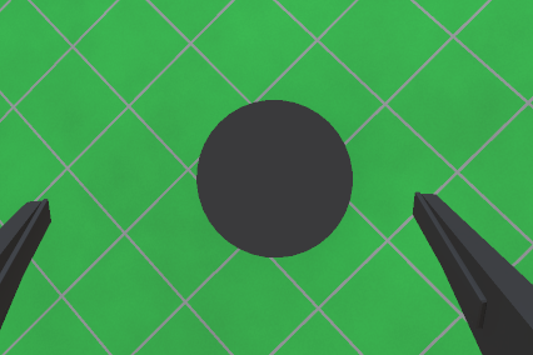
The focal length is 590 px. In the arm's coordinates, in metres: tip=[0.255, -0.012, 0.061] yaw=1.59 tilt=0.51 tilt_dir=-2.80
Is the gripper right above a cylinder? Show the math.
Cylinder: pixel (274, 179)
Spot straight below the gripper: (262, 196)
Offset right in the picture ≈ 0.004 m
Offset up in the picture ≈ 0.006 m
Picture right, in the arm's axes = (cos(yaw), sin(yaw)) = (cos(1.59), sin(1.59)) = (-0.019, 1.000)
Picture up, in the arm's axes = (-sin(yaw), cos(yaw)) = (-1.000, -0.019)
Move = offset right × picture right + offset up × picture up = 0.004 × (-0.019, 1.000) + 0.006 × (-1.000, -0.019) = (-0.006, 0.004) m
Goal = tip + move = (0.255, -0.012) + (-0.006, 0.004) = (0.249, -0.008) m
Length of the move = √((-0.006)² + 0.004²) = 0.007 m
Lined up (within 0.02 m)? 0.007 < 0.02, so yes
